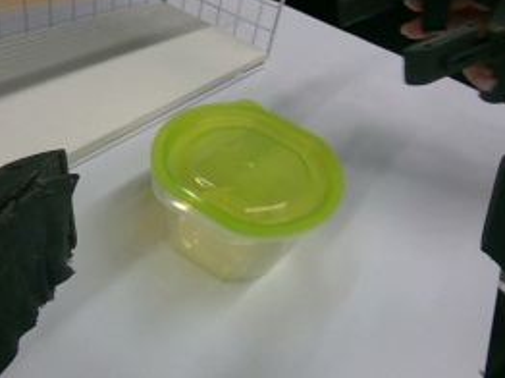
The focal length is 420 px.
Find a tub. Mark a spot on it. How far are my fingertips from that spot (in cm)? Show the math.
Where the fingertips would meet: at (274, 180), depth ≈ 11.4 cm
Tub: at (245, 186), depth ≈ 22.5 cm
Forward = object depth − fingertip depth = 22.5 − 11.4 = 11.1 cm
Right of the fingertips ≈ -0.6 cm
Down from the fingertips ≈ 1.0 cm
Distance = √(forward² + right² + down²) = √(11.1² + (-0.6)² + 1.0²) = 11.2 cm
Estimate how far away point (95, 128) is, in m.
0.297
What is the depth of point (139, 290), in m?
0.224
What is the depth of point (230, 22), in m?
0.527
